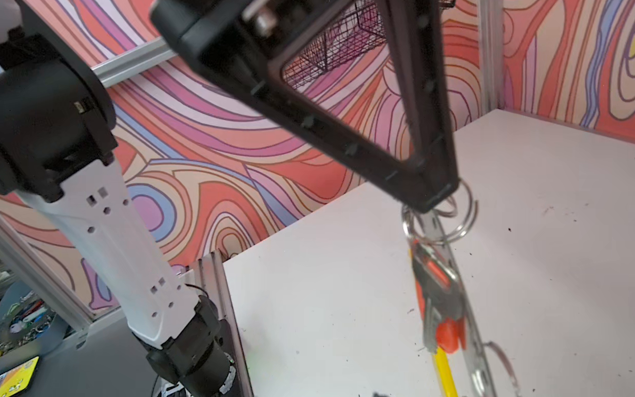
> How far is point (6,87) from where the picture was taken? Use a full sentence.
Relative to the camera, point (6,87) sits at a depth of 22.9 cm.
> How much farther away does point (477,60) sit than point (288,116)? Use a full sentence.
How much farther point (477,60) is than point (288,116) from the camera: 72.2 cm.
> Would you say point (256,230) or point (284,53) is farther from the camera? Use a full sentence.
Of point (256,230) and point (284,53), the one with the larger depth is point (256,230).
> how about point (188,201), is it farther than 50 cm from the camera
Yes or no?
Yes.
